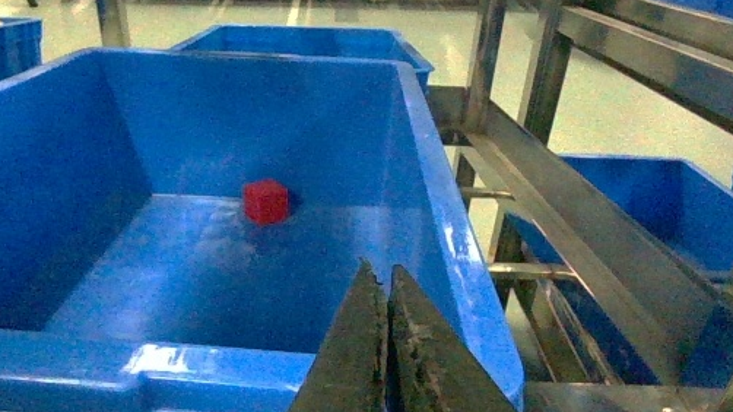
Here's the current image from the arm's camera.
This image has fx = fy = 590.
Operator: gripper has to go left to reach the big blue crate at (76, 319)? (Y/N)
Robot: Y
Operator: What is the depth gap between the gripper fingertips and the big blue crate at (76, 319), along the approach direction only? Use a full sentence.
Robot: The along-axis distance from the fingertips to the big blue crate at (76, 319) works out to 25.4 cm.
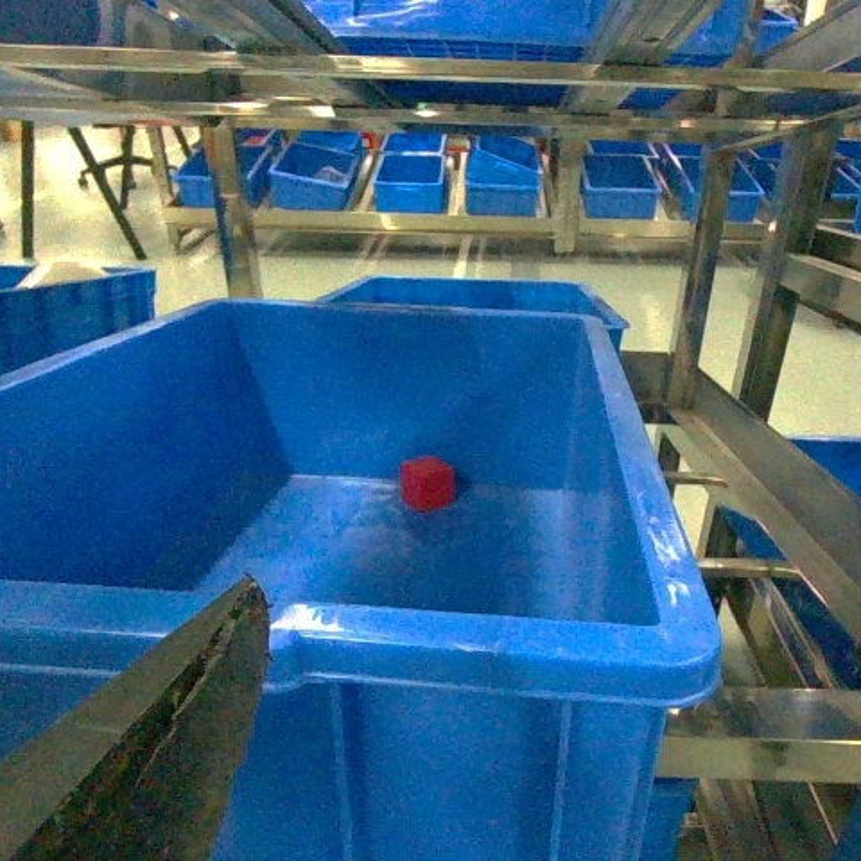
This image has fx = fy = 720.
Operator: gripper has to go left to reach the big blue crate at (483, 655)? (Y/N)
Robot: Y
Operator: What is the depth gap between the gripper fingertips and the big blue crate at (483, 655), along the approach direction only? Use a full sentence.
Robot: The along-axis distance from the fingertips to the big blue crate at (483, 655) works out to 6.1 cm.
